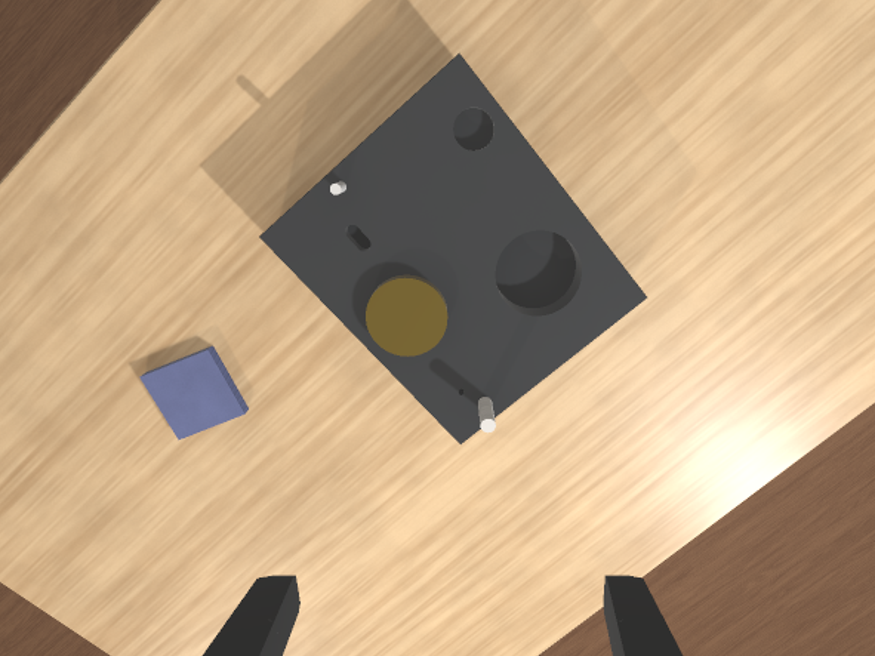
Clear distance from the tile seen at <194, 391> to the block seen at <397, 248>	3.7 inches
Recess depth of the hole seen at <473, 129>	0.3 inches
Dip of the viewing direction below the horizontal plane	73 degrees
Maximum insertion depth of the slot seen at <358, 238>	0.4 inches
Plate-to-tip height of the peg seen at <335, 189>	0.8 inches
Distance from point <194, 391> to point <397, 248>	7.3 inches
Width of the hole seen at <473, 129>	1.0 inches
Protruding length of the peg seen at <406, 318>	0.4 inches
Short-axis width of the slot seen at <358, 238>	0.3 inches
